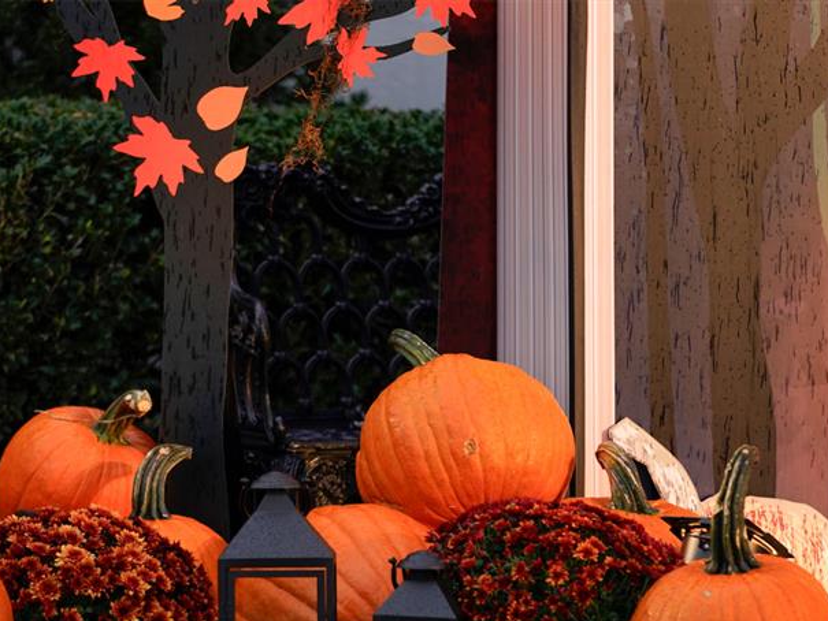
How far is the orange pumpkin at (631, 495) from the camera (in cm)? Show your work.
Edges: (585, 498), (680, 548)
True size ≈ 24.7 cm
Size in pixels = √((680 - 585)² + (548 - 498)²) = 107 px
Focal length ≈ 3570 px
Distance = focal length · true size / size in pixels = 3570 · 24.7 / 107 = 824.1 cm
